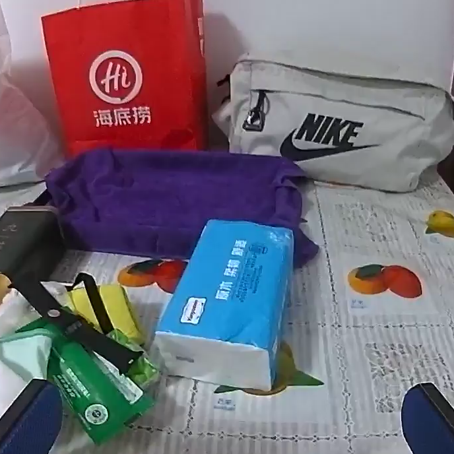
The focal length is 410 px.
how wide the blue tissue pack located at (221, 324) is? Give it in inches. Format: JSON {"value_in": 3.5}
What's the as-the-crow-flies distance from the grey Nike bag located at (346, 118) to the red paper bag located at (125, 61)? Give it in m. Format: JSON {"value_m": 0.331}
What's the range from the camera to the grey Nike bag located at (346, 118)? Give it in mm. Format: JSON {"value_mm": 535}
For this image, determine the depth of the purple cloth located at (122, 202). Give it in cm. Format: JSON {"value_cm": 54.7}
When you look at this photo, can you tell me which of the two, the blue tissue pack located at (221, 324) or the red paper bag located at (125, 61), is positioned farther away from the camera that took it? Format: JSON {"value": "red paper bag"}
